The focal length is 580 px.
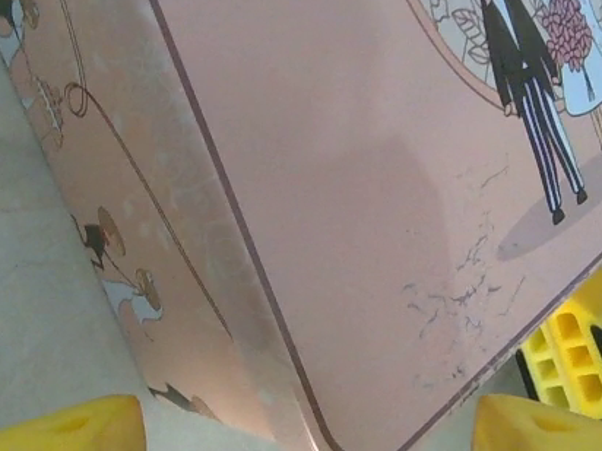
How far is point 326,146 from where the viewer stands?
0.108 meters

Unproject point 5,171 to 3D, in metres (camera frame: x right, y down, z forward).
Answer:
(-0.079, -0.014, 0.152)

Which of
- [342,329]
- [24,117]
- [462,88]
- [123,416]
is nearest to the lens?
[123,416]

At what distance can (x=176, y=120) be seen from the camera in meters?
0.093

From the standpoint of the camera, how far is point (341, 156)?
11.0 centimetres

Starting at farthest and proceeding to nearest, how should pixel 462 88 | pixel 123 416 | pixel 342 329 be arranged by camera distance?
pixel 462 88
pixel 342 329
pixel 123 416

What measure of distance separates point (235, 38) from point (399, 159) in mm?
42

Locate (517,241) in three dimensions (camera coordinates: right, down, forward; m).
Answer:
(0.053, 0.004, 0.140)

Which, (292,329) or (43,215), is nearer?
(292,329)

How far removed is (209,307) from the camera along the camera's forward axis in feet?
0.370

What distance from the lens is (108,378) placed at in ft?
0.533

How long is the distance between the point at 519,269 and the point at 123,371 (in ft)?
0.366

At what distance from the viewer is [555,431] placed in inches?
3.03

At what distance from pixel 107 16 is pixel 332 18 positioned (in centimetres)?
4.2

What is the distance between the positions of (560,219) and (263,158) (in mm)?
94

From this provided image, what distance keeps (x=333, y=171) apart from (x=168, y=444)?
0.108 metres

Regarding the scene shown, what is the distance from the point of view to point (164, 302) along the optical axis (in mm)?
131

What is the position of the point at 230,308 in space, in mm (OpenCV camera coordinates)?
(-13, 15, 105)

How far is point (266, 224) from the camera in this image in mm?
98

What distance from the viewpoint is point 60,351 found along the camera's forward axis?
156 millimetres

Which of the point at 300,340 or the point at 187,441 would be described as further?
the point at 187,441

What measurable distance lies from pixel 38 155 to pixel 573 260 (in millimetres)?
149
